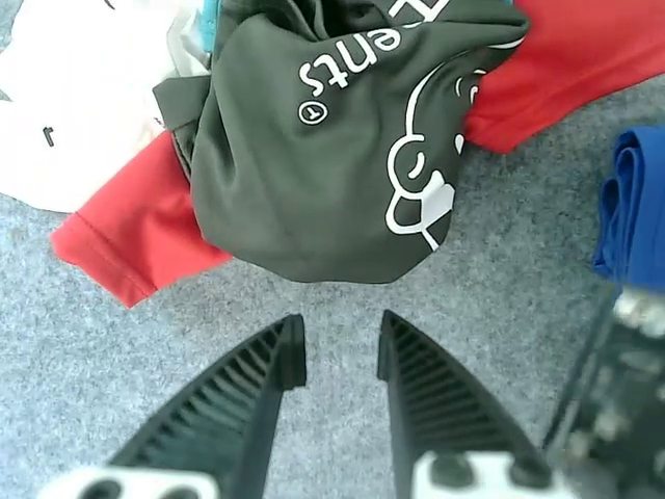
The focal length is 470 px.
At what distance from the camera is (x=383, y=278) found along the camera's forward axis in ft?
0.786

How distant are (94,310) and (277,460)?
0.139 metres

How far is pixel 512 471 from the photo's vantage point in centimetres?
7.4

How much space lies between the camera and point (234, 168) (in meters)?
0.204

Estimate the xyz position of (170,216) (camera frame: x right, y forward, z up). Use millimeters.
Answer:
(-78, 228, 16)

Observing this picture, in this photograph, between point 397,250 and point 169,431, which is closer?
point 169,431

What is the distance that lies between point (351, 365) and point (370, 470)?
0.186 ft

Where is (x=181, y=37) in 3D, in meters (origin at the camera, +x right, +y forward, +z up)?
(-0.071, 0.222, 0.100)

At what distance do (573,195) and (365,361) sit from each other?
0.140m

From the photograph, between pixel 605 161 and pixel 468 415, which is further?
pixel 605 161

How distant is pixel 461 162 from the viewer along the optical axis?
253 millimetres

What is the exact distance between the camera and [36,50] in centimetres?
24.9

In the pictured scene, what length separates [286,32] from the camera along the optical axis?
0.635 feet

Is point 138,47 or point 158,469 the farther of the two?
point 138,47

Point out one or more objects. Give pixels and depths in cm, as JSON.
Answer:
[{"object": "dark shirt", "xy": [313, 167], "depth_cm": 20.4}]

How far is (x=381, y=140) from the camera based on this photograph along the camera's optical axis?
208mm

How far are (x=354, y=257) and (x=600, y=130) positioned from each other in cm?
14.6

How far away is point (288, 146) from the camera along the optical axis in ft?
0.670
